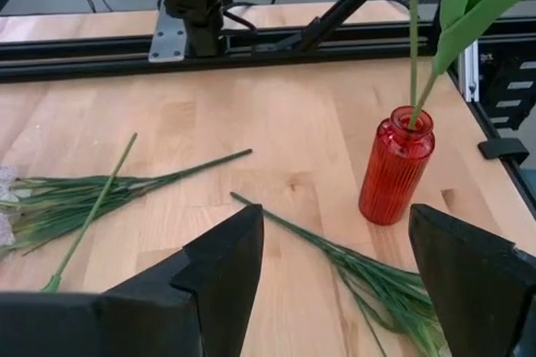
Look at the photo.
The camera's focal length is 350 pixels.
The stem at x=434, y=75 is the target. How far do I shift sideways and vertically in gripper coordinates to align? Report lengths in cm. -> 7.0 centimetres to the right, 3.3 centimetres up
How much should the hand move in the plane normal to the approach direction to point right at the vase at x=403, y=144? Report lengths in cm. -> 7.0 centimetres to the right, 2.9 centimetres down
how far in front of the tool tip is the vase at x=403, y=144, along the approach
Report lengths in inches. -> 7.3 inches
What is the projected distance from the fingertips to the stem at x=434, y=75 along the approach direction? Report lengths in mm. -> 130 millimetres
